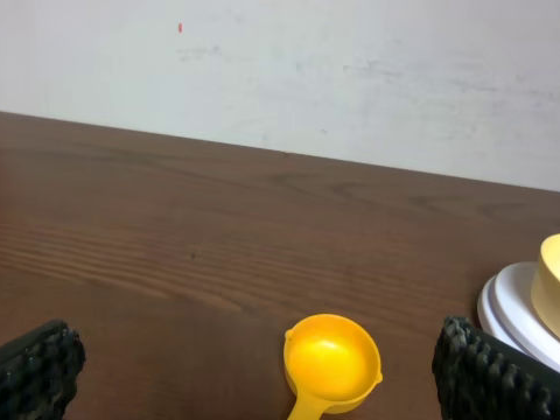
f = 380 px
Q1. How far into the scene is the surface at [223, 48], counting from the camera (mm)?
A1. 543 millimeters

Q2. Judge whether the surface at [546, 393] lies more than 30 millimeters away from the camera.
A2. Yes

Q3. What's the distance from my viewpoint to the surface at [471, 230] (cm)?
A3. 47.0 centimeters

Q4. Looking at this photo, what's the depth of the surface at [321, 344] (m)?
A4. 0.281 meters

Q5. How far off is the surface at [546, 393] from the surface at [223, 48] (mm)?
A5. 560 millimeters

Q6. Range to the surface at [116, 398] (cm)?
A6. 23.9 centimeters

